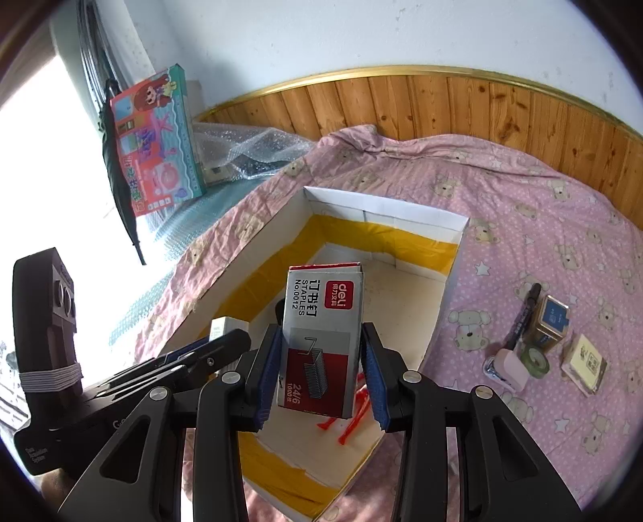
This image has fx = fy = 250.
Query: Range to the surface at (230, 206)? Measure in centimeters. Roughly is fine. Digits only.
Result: 63
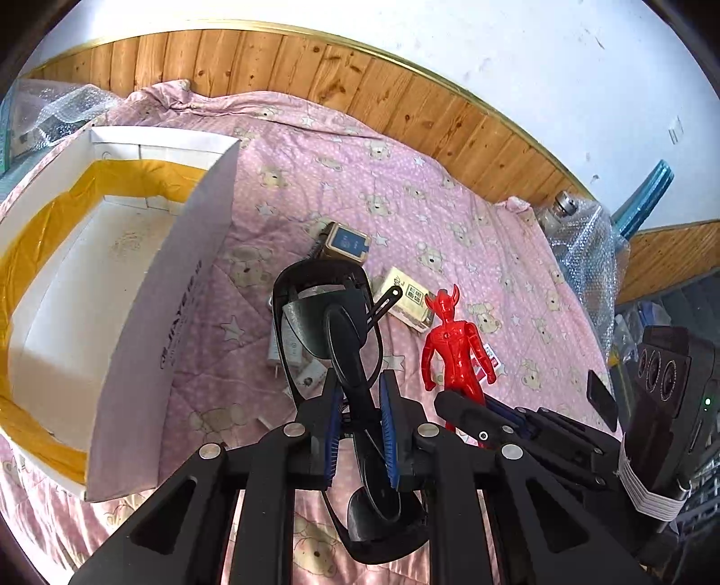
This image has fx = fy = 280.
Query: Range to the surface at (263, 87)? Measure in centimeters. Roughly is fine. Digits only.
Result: 42
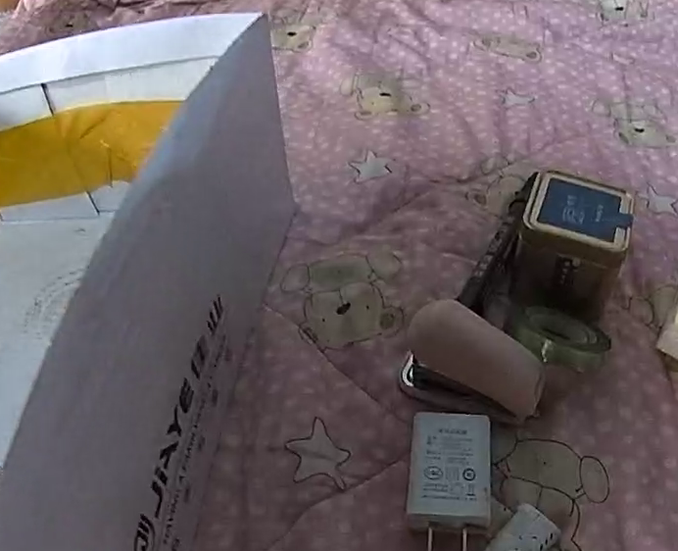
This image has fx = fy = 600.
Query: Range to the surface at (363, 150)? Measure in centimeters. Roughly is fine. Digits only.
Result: 37
